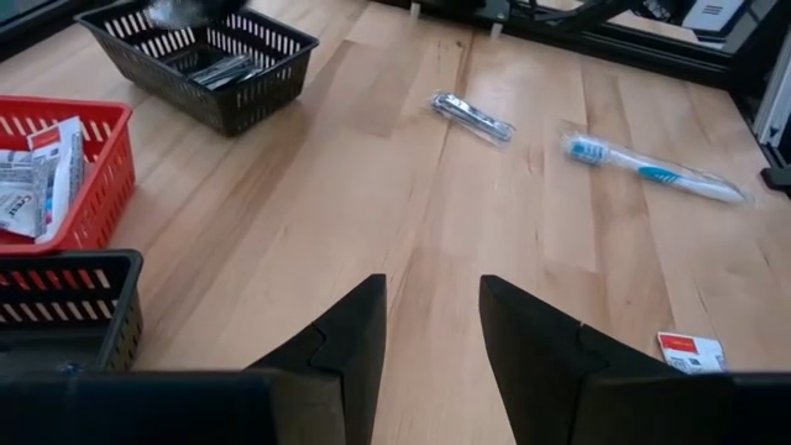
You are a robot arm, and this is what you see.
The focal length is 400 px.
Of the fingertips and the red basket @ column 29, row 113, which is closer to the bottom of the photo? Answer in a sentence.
The fingertips are closer to the bottom edge than the red basket @ column 29, row 113.
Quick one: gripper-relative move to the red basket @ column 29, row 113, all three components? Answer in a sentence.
The arm brings its fingertips to the red basket @ column 29, row 113 by translating the gripper 236 millimetres to the left, 38 millimetres up and 154 millimetres forward.
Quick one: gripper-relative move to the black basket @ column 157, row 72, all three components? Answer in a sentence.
The arm brings its fingertips to the black basket @ column 157, row 72 by translating the gripper 191 millimetres to the left, 62 millimetres up and 220 millimetres forward.
